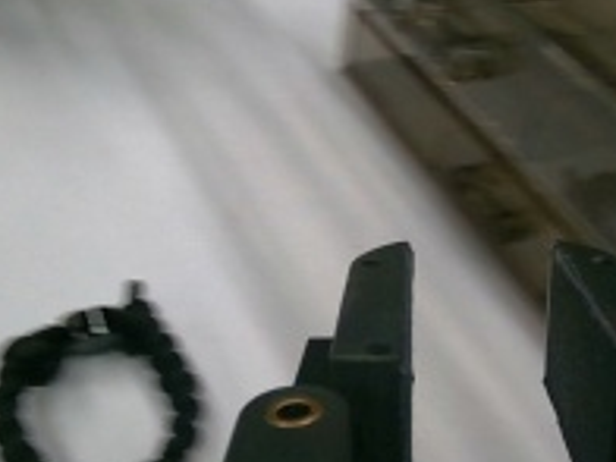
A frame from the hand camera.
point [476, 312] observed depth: 217 millimetres.
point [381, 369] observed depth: 73 millimetres.
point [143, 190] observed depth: 250 millimetres.
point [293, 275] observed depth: 225 millimetres.
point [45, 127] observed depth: 269 millimetres.
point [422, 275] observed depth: 228 millimetres.
